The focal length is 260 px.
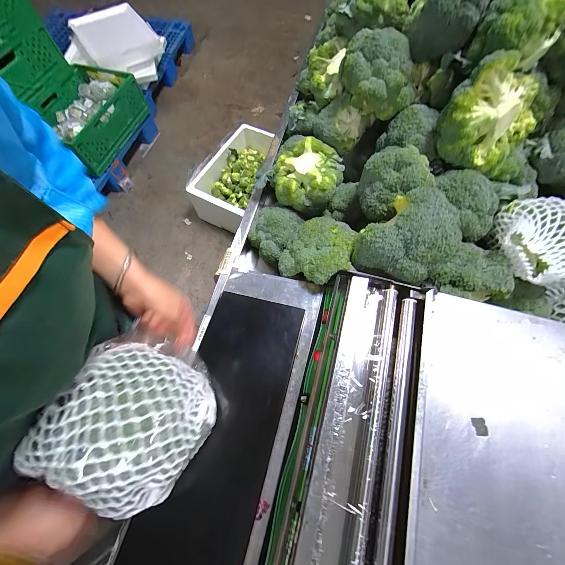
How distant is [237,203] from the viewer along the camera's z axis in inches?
55.89

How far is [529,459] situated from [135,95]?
2145mm

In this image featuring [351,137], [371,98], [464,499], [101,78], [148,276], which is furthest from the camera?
[101,78]

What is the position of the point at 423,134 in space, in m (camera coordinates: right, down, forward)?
(0.231, -0.243, 0.432)

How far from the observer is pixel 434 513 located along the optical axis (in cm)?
22.8

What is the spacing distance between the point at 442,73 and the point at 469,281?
0.363m

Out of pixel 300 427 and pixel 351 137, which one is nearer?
pixel 300 427

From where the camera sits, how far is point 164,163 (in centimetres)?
178.4

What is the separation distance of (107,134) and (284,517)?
5.983 feet

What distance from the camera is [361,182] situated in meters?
0.400

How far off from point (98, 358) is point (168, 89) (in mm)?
2400

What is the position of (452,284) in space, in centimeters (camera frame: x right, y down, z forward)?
(22.4, 0.3, 34.7)

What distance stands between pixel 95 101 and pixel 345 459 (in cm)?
208.2

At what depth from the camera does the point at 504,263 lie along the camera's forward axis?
0.341m

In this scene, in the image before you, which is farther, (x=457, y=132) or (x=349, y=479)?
(x=457, y=132)

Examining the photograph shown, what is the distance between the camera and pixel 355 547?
0.709 feet

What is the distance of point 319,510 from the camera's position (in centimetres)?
23.1

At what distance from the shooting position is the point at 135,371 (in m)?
0.261

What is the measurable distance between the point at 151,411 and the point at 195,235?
1.382 m

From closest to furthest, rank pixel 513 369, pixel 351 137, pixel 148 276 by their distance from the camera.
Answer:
pixel 513 369 < pixel 148 276 < pixel 351 137

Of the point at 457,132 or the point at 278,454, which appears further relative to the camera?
the point at 457,132

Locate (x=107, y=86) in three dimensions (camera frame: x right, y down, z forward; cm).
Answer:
(-98.5, -110.3, 149.0)

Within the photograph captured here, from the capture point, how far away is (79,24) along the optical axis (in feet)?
5.222
